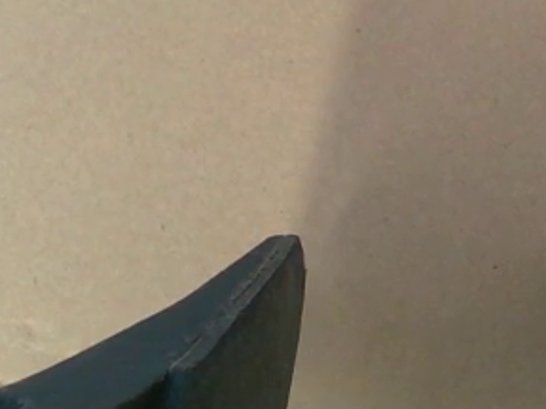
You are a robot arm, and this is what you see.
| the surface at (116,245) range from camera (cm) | 19.0 |
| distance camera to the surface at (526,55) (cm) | 16.1 |
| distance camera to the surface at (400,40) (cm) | 17.0 |
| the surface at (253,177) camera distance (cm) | 17.9 |
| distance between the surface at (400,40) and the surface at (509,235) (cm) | 4.7 |
